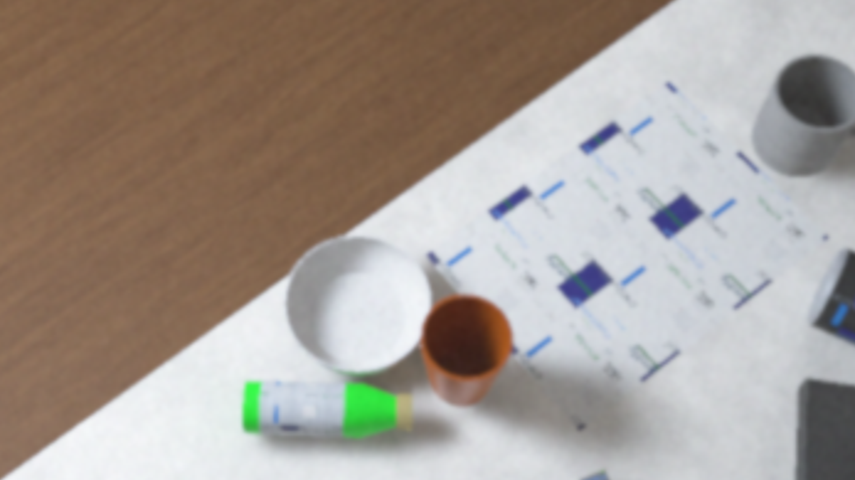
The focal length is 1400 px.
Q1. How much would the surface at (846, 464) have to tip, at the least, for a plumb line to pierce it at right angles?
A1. 0°

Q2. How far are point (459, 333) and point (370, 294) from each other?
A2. 10 cm

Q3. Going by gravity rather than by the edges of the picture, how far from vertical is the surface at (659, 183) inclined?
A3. 90°

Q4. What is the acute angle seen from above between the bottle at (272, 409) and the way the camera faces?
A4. 88°

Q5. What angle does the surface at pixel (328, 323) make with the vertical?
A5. 90°

